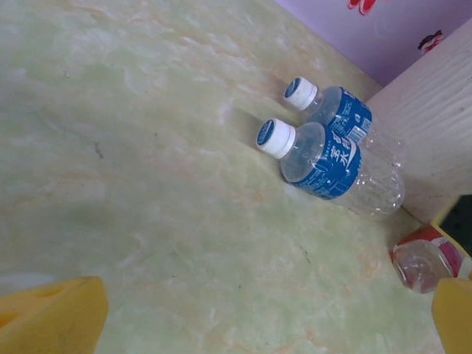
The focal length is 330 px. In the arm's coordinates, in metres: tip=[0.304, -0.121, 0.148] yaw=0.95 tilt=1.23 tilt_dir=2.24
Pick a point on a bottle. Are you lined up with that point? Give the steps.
Bottle: pixel (321, 163)
Going straight down, the gripper lands at: (121, 332)
Gap right in the image ≈ 0.112 m
Gap up in the image ≈ 0.138 m
Image right, in the arm's axes = (cos(yaw), sin(yaw)) = (cos(0.95), sin(0.95)) = (0.582, 0.813)
Image up, in the arm's axes = (-sin(yaw), cos(yaw)) = (-0.813, 0.582)
Move = gap right × image right + gap up × image up = 0.112 × (0.582, 0.813) + 0.138 × (-0.813, 0.582) = (-0.047, 0.171) m
New position = tip + move = (0.304, -0.121) + (-0.047, 0.171) = (0.257, 0.050) m
Distance to move = √((-0.047)² + 0.171²) = 0.177 m
Lined up (within 0.02 m)? 0.177 ≥ 0.02, so no
